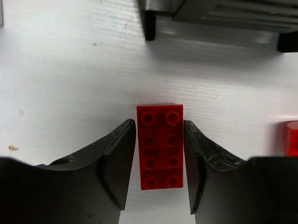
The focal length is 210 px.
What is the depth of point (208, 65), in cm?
15.7
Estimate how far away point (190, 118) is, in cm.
16.4
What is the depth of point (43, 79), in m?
0.150
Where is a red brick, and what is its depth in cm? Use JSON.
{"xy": [160, 147], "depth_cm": 14.6}
